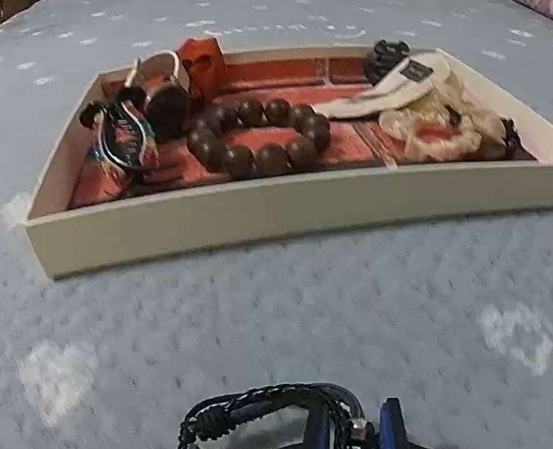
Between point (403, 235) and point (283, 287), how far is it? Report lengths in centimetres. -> roughly 7.2 centimetres
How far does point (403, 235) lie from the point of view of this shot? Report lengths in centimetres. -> Somewhere near 22.9 centimetres.
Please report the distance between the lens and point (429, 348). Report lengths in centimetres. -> Point (429, 348) sits about 17.0 centimetres away.
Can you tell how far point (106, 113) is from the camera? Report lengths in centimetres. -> Around 27.6 centimetres.
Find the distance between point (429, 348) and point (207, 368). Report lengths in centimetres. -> approx 9.0 centimetres
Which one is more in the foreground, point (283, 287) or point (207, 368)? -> Should be point (207, 368).
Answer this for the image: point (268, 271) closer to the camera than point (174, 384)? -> No.
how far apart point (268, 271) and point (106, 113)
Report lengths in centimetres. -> They're about 16.0 centimetres apart.
